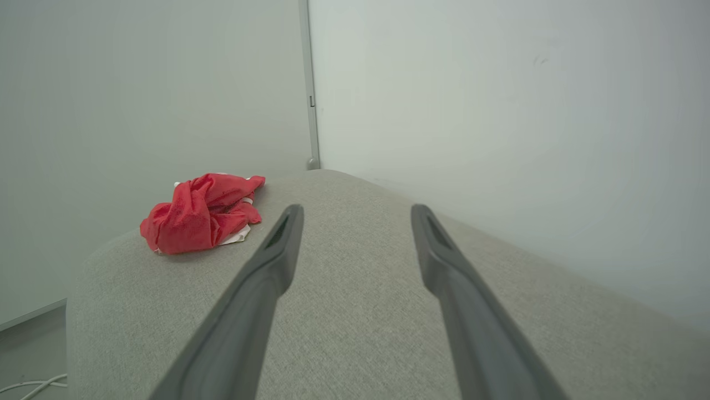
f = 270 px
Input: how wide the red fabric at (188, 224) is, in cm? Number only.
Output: 9.5
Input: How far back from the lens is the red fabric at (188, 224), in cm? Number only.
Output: 33.5
